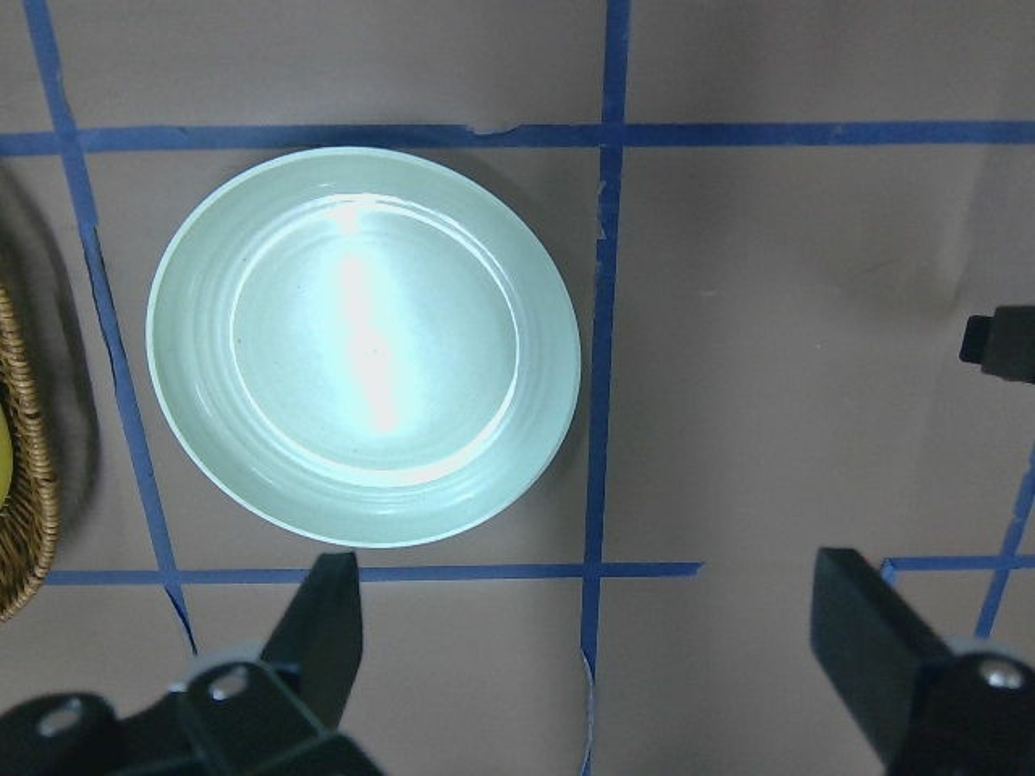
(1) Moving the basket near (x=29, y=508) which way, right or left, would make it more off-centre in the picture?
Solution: left
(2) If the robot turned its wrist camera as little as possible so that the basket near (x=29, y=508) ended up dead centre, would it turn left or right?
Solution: left
